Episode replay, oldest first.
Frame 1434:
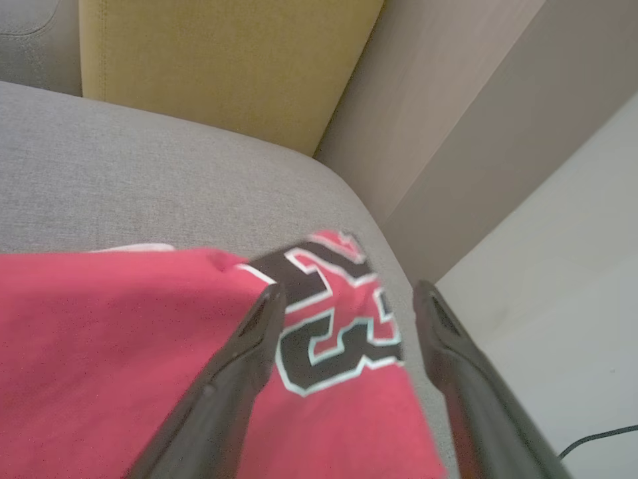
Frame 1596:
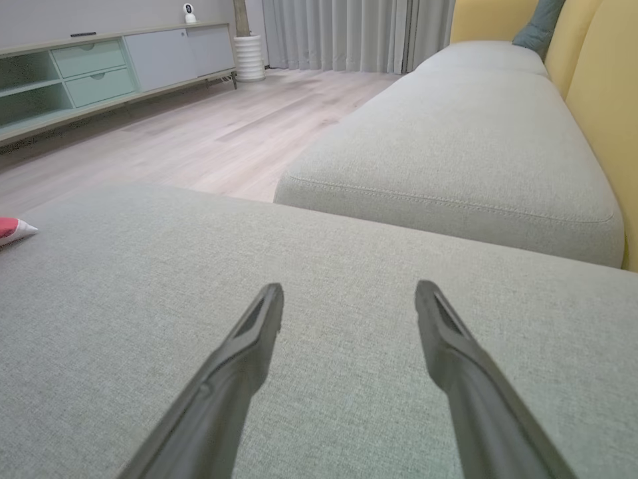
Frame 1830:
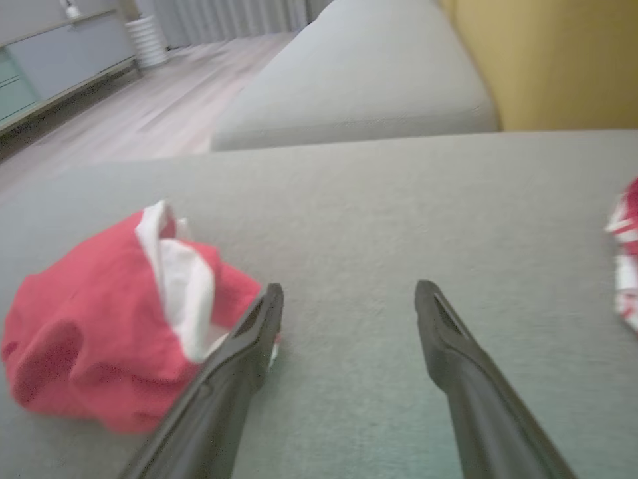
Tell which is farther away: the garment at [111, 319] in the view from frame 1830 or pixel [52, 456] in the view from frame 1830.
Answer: pixel [52, 456] in the view from frame 1830
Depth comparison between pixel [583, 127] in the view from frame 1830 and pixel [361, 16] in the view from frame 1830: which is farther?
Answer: pixel [361, 16] in the view from frame 1830
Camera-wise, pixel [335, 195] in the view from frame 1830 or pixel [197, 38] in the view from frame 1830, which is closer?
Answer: pixel [335, 195] in the view from frame 1830
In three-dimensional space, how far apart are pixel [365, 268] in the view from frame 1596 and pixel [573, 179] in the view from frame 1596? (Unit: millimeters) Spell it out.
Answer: four hundred sixteen millimetres
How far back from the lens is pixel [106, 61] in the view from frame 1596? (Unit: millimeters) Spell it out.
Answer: two thousand fifty-one millimetres
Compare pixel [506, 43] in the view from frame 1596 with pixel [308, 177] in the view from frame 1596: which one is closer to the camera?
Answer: pixel [308, 177] in the view from frame 1596
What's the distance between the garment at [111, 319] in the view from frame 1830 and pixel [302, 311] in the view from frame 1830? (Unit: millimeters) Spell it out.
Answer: one hundred thirteen millimetres
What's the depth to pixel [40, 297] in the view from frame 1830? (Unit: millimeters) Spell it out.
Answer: two hundred seventeen millimetres
